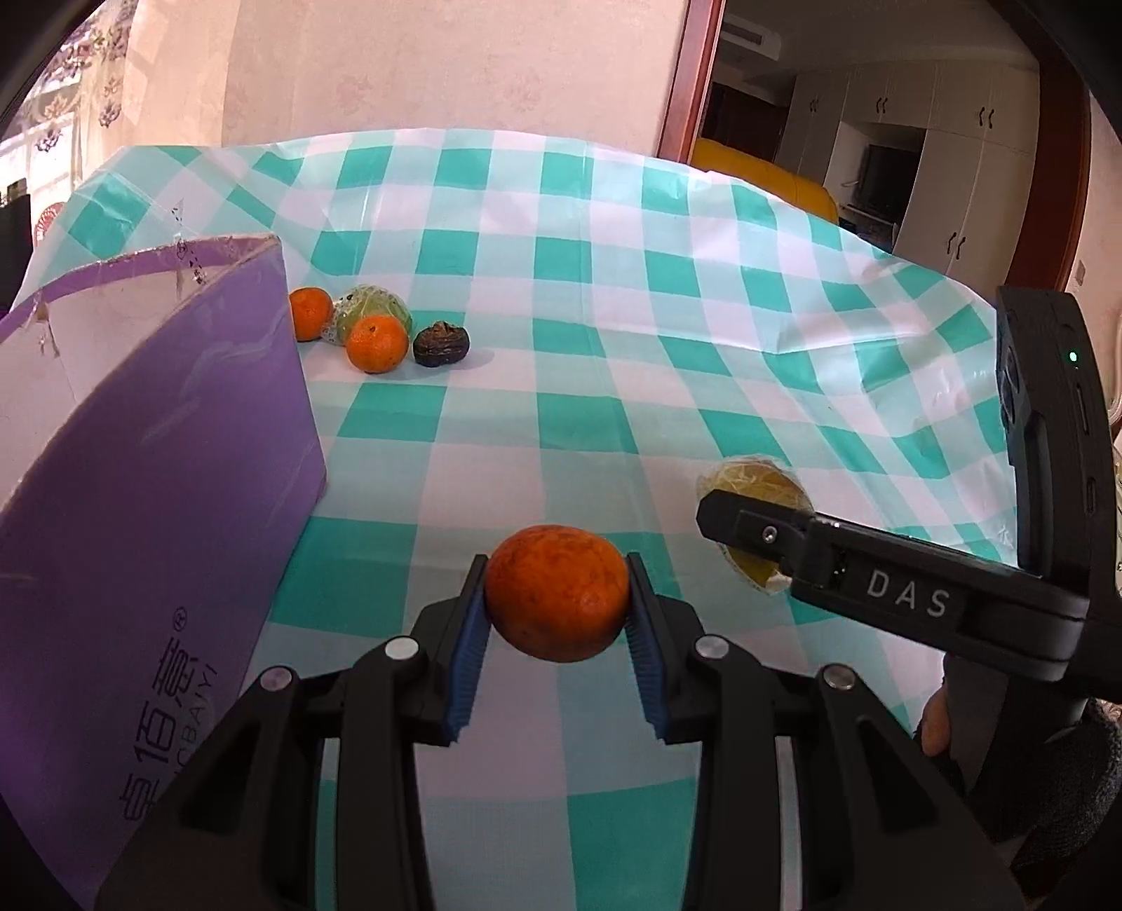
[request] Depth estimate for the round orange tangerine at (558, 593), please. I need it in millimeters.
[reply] 97 mm
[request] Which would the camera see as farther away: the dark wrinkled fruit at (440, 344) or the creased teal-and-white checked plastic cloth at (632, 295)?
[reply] the creased teal-and-white checked plastic cloth
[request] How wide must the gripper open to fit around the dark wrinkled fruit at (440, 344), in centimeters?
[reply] 4.0 cm
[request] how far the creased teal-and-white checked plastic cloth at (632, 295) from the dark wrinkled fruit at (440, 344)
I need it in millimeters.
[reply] 211 mm
